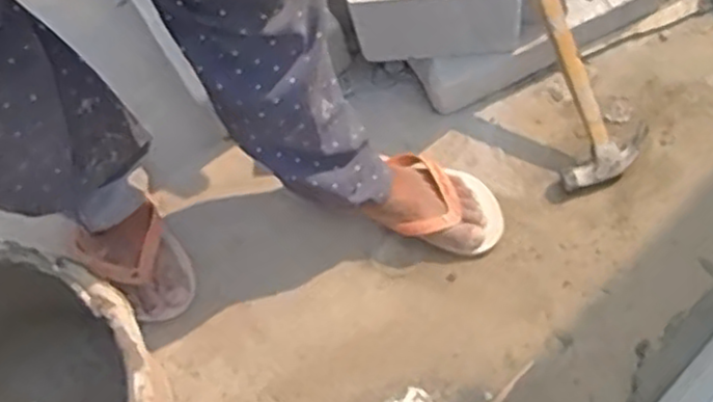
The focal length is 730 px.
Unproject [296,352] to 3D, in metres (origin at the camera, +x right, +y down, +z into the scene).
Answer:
(-0.063, 0.175, 0.919)

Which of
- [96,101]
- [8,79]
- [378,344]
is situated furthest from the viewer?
[378,344]

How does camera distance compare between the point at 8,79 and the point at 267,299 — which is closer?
the point at 8,79

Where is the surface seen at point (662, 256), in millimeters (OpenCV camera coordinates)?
(385, 72, 878)

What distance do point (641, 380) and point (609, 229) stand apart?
0.188 metres

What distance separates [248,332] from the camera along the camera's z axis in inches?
36.95

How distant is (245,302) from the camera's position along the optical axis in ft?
3.119

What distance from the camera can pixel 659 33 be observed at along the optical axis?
1.000m

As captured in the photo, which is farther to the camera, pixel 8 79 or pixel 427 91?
pixel 427 91

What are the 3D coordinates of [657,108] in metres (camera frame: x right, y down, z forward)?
(0.420, -0.127, 0.960)

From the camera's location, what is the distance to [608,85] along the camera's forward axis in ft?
3.226

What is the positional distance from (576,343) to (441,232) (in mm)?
210

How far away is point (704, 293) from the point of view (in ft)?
2.800

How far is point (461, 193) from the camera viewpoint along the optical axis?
36.11 inches

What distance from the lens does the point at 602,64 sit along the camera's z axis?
1001 mm

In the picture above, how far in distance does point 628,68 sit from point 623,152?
162 millimetres

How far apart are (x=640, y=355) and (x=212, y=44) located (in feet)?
1.927

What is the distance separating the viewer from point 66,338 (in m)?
0.877

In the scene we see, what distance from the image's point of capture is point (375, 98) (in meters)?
1.042

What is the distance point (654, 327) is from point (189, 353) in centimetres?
55.3

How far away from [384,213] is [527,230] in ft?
0.608

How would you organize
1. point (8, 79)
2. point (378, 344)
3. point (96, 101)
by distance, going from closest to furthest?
point (8, 79), point (96, 101), point (378, 344)
